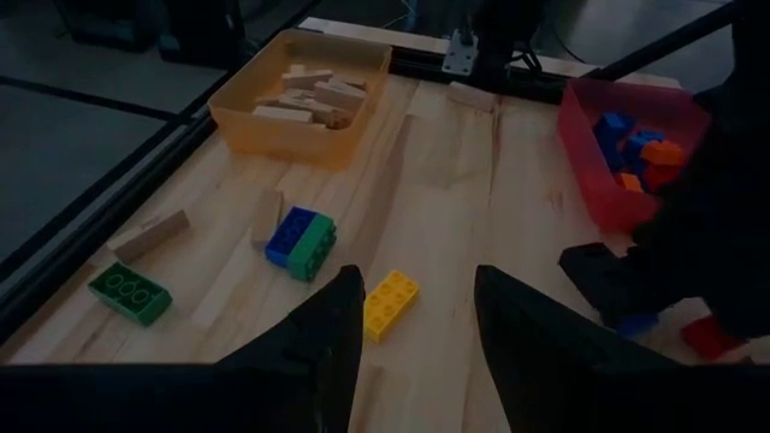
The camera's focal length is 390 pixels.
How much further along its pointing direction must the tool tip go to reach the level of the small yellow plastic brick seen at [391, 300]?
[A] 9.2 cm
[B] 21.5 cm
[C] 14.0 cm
[B]
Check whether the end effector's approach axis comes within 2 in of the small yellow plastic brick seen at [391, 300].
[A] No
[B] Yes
[A]
